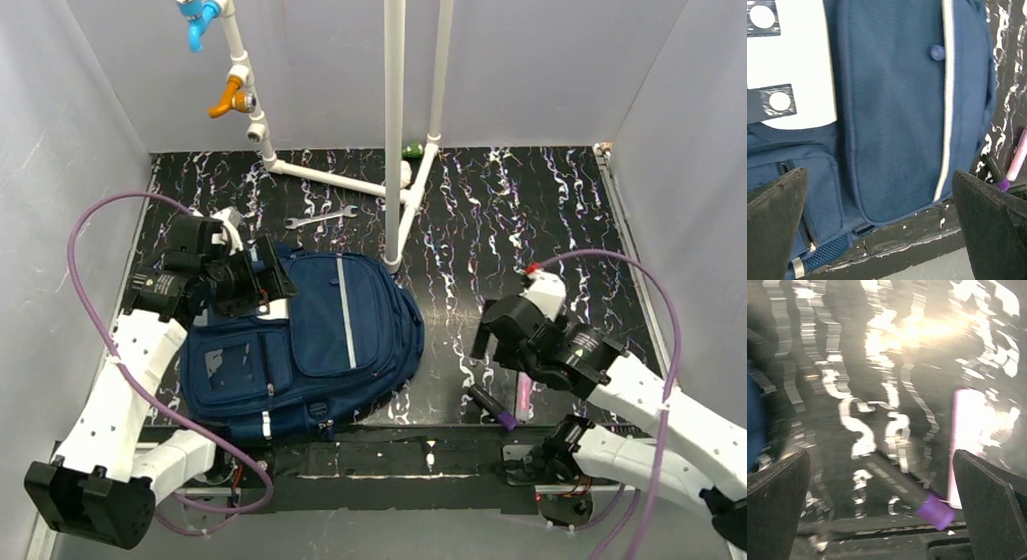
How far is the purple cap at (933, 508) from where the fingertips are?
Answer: 13.6 centimetres.
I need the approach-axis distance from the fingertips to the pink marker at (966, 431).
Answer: 7.0 centimetres.
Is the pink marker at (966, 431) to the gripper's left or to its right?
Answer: Right.
